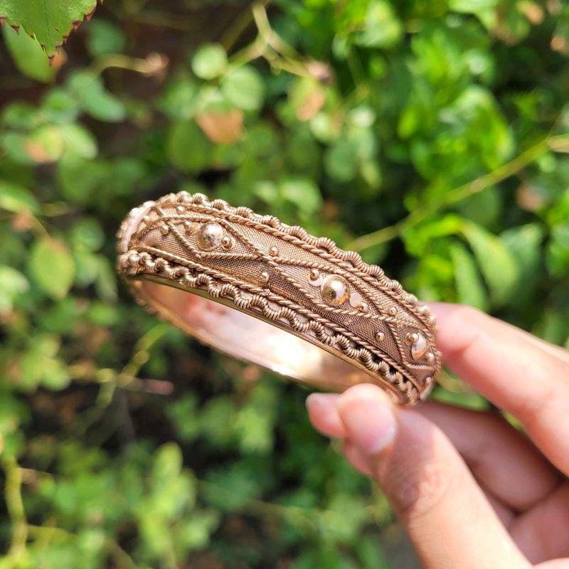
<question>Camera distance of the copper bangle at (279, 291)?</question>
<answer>about 132 millimetres</answer>
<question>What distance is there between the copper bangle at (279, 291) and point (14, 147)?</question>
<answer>about 77 millimetres</answer>
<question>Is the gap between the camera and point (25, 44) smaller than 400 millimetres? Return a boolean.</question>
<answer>true</answer>
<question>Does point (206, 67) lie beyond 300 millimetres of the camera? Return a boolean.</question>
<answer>false</answer>
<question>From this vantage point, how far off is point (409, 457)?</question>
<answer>about 149 millimetres</answer>
